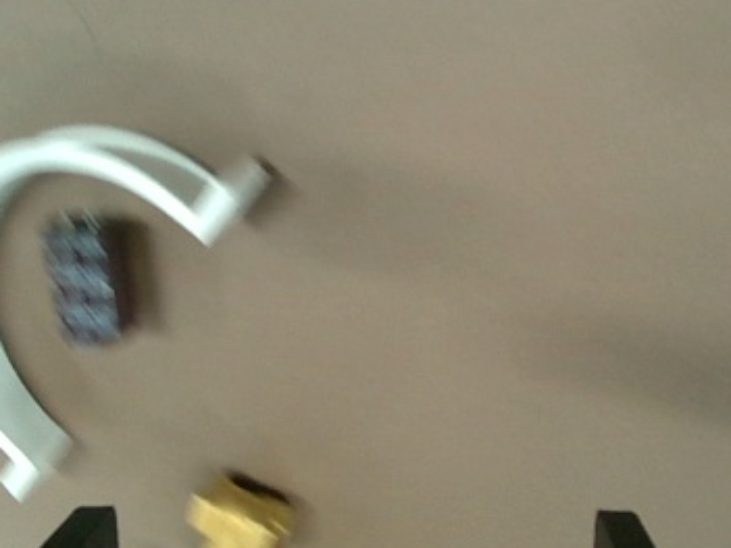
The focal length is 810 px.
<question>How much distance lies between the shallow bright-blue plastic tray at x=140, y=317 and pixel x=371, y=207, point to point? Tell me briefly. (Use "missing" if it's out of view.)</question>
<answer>missing</answer>
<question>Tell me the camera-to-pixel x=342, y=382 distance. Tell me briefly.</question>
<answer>It's about 12.4 in away.</answer>
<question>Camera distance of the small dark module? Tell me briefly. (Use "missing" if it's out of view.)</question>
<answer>Maybe 12.1 in.</answer>
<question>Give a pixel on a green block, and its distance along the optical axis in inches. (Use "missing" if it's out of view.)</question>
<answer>missing</answer>
